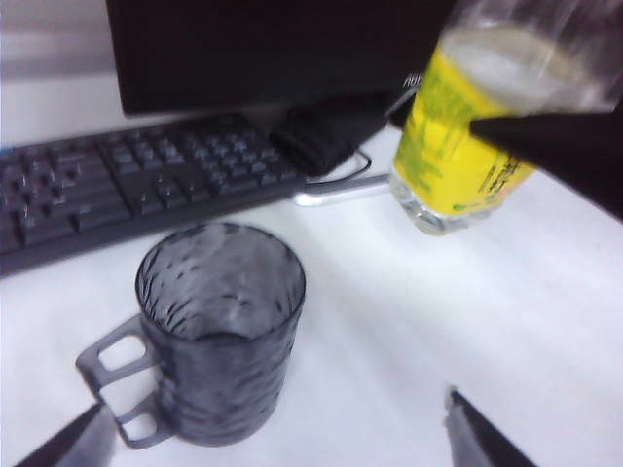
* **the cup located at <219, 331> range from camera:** 11 inches
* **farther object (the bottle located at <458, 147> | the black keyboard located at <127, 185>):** the black keyboard
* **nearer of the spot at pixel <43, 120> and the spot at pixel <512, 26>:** the spot at pixel <512, 26>
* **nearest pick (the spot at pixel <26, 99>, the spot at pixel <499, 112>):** the spot at pixel <499, 112>
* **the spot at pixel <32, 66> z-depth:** 14 inches
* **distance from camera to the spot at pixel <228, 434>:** 9 inches
